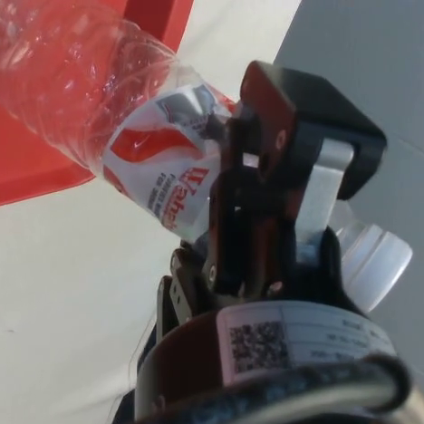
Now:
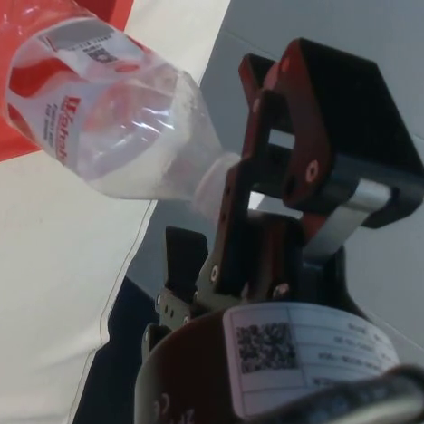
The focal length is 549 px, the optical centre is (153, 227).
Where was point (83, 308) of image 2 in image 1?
[112, 352]
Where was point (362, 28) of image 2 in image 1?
[418, 71]
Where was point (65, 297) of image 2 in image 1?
[94, 340]
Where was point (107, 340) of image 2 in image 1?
[135, 385]
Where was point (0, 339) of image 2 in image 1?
[23, 382]
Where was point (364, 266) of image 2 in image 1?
[413, 321]
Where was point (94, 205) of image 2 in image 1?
[130, 245]
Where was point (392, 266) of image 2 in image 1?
out of view
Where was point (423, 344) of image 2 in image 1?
out of view
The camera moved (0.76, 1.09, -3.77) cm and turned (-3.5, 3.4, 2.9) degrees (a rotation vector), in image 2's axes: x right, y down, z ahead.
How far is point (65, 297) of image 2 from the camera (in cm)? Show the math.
In image 1: (94, 340)
Lens distortion: small
With the camera's turn undone = (94, 340) rotated by (3.5, -3.4, -2.9) degrees = (67, 310)
Parallax in y = 310 - 297 = 13 px
Pixels from centre = 310 - 227 = 83 px
Depth = (focal length * move down - pixels from centre * move ahead) / parallax = (549 * 1.09 - 83 * (-3.77)) / 13 = (598.41 - (-312.91)) / 13 = 911.32 / 13 = 70.1 cm
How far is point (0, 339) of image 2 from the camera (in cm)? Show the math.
In image 1: (23, 382)
Lens distortion: small
With the camera's turn undone = (23, 382) rotated by (3.5, -3.4, -2.9) degrees = (-2, 356)
Parallax in y = 356 - 339 = 17 px
Pixels from centre = 356 - 227 = 129 px
Depth = (focal length * move down - pixels from centre * move ahead) / parallax = (549 * 1.09 - 129 * (-3.77)) / 17 = (598.41 - (-486.33)) / 17 = 1084.74 / 17 = 63.8 cm
